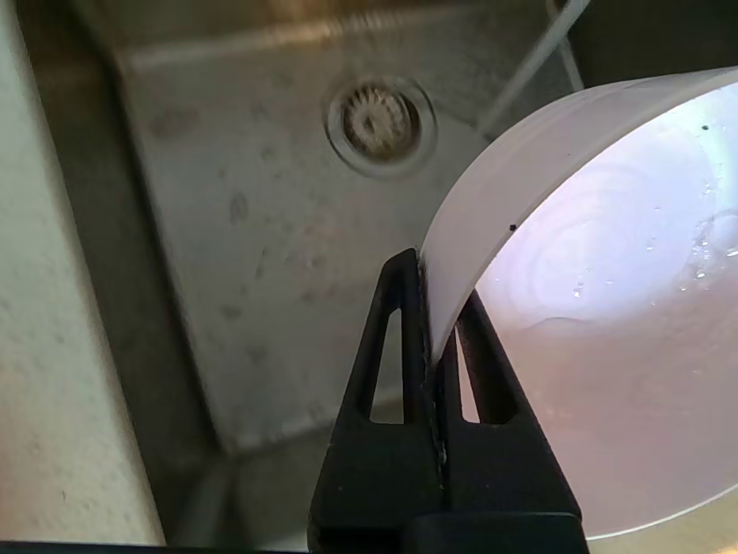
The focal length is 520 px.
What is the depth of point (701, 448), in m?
0.17
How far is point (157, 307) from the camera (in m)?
0.40
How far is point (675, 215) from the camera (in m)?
0.17
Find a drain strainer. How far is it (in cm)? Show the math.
Location: (380, 117)
Edge pixels: (327, 132), (435, 121)
Span in the image = sqrt((435 - 327)^2 + (132 - 121)^2) = 109 px
Real span: about 11.5 cm
Depth = focal length * real span / span in the image = 520 * 11.5 / 109 = 54.9 cm
